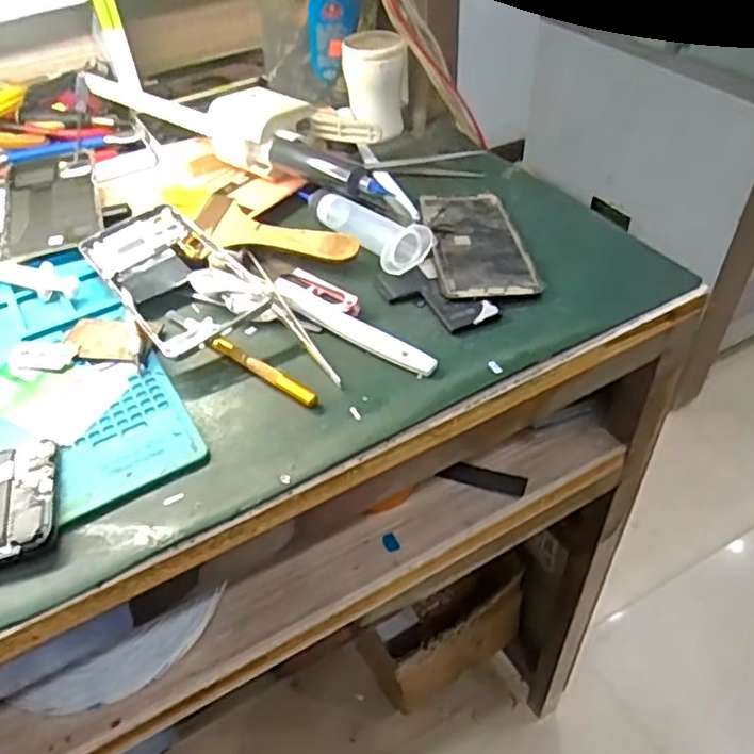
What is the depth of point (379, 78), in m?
0.580
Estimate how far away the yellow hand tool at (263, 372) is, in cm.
40.4
